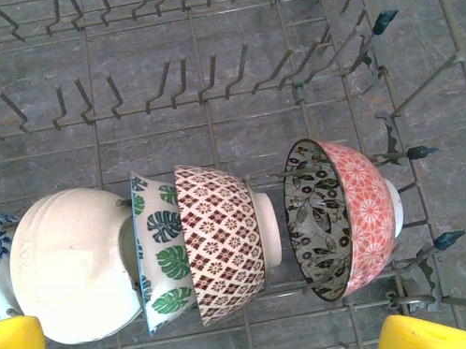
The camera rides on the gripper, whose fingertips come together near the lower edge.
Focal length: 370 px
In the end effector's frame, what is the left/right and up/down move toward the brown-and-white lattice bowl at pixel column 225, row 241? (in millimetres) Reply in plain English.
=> Aligning the claw with the brown-and-white lattice bowl at pixel column 225, row 241 in the end effector's frame takes 9 millimetres right and 47 millimetres down.
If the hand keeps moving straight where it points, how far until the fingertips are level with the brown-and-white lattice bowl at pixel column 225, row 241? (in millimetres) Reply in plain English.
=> To be level with the brown-and-white lattice bowl at pixel column 225, row 241, the gripper must still advance 116 millimetres.
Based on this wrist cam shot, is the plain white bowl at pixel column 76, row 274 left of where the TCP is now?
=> yep
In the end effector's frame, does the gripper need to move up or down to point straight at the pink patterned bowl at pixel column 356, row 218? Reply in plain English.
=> In the gripper frame, pointing straight at the pink patterned bowl at pixel column 356, row 218 requires the gripper to move down.
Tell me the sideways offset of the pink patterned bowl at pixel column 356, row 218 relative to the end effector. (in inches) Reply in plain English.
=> The sideways correction needed to align the end effector with the pink patterned bowl at pixel column 356, row 218 is 3.3 inches right.
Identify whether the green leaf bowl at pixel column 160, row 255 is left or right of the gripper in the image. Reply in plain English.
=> Relative to the gripper, the green leaf bowl at pixel column 160, row 255 is on the left.
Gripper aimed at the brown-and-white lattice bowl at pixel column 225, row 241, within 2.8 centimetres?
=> nope
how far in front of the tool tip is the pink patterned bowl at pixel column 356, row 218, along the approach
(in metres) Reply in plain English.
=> In the gripper's forward direction, the gap from the tips to the pink patterned bowl at pixel column 356, row 218 measures 0.115 metres.
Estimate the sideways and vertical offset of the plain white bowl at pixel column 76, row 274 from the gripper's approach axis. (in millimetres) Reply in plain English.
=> The in-plane displacement from the gripper axis to the plain white bowl at pixel column 76, row 274 amounts to 84 millimetres left and 71 millimetres down.
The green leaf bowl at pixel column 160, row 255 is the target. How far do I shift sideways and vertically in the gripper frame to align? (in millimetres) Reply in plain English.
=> The sideways and vertical offset from the gripper's axis to the green leaf bowl at pixel column 160, row 255 is 31 millimetres left and 60 millimetres down.
